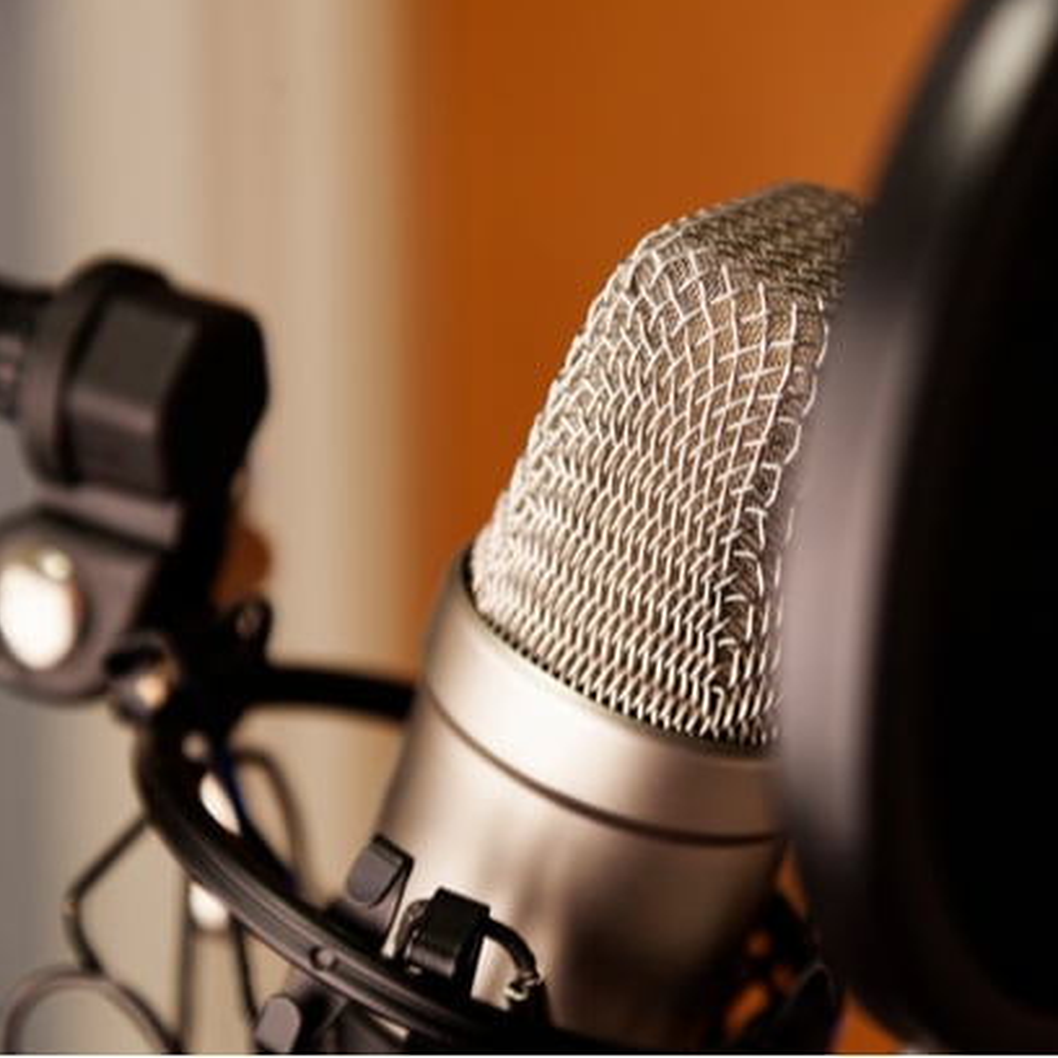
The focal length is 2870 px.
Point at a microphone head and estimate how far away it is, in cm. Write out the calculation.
Location: (675, 470)
Endpoints: (602, 704), (763, 190)
Apparent span = √((763 - 602)² + (704 - 190)²) = 539 px
Physical span ≈ 7.3 cm
Depth = focal length · physical span / apparent span = 2870 · 7.3 / 539 = 38.9 cm
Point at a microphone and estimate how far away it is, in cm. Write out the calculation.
Location: (634, 634)
Endpoints: (556, 1022), (727, 206)
Apparent span = √((727 - 556)² + (1022 - 206)²) = 834 px
Physical span ≈ 11.4 cm
Depth = focal length · physical span / apparent span = 2870 · 11.4 / 834 = 39.2 cm
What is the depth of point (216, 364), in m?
0.456
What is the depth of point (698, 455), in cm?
38.1
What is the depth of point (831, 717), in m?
0.300
